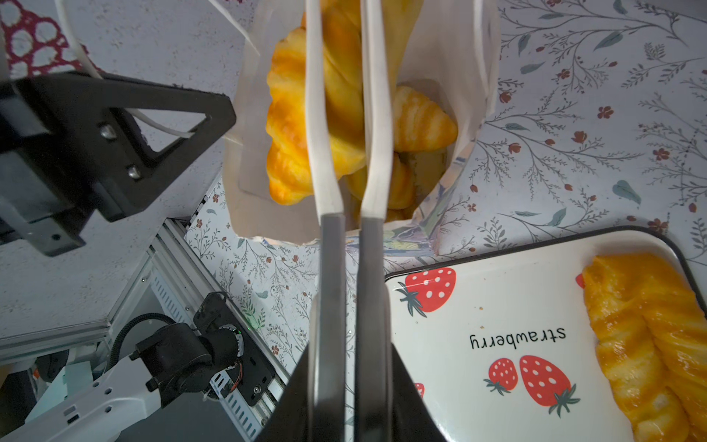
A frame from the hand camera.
> how far away is pixel (554,316) from the camera in this shot
(in centimeters) Roughly is fine. Tell me briefly.
Its depth is about 30 cm.
> Depth estimate for pixel (211,353), please. (in centimeters) Roughly is fine. Tell me briefly.
I'd say 39 cm.
> What's the difference between how far pixel (510,305) is and how far pixel (441,123) is from the camera (centimeters)? Roughly is fine. Tell me briefly.
That's about 6 cm.
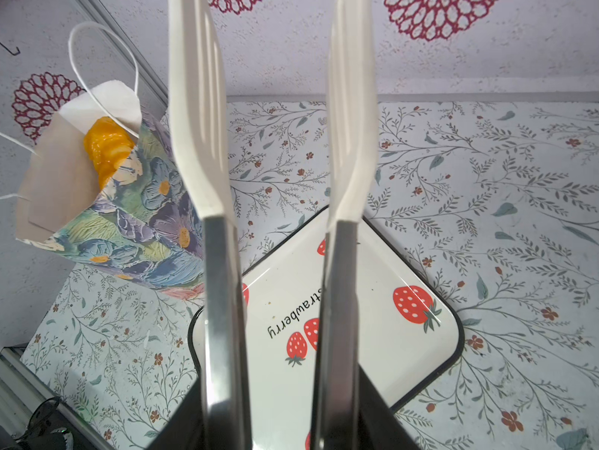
> how far away is pixel (263,338) from the camera in this shot
(in centimeters) Roughly is fine. Tell me briefly.
Its depth is about 40 cm.
> Depth estimate for pixel (574,59), please. (in centimeters) Roughly is fine. Tell me briefly.
I'd say 42 cm.
